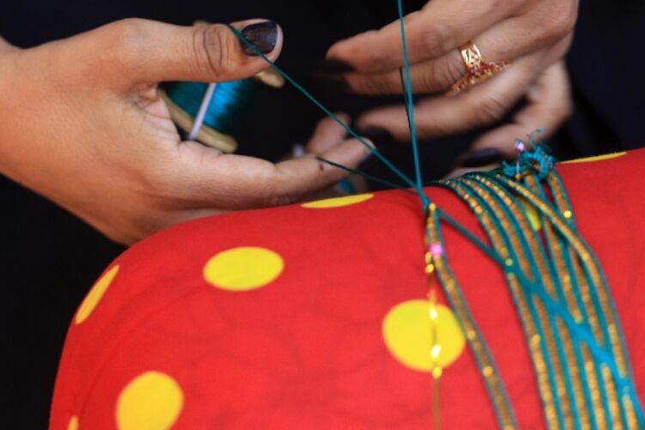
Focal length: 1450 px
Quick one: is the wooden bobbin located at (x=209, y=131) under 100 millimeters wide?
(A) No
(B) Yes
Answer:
B
